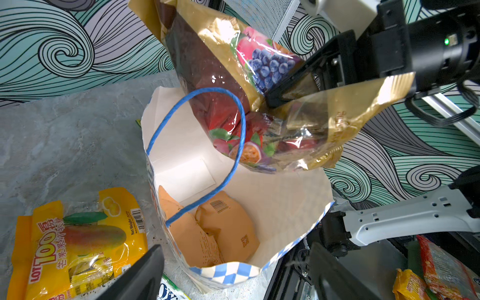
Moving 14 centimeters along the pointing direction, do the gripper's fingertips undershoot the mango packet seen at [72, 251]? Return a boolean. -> False
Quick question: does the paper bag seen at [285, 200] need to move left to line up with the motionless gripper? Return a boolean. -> True
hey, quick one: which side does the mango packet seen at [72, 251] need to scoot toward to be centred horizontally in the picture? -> Right.
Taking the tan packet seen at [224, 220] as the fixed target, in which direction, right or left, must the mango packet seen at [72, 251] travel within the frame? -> Right.
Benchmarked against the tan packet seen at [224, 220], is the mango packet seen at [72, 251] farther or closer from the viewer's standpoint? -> Closer.
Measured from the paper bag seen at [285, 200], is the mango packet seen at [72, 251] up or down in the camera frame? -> Down.
